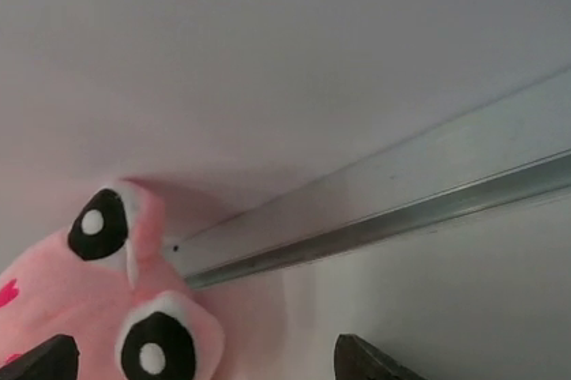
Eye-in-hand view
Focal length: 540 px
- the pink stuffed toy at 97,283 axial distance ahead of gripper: 0.037 metres
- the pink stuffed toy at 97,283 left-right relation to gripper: left
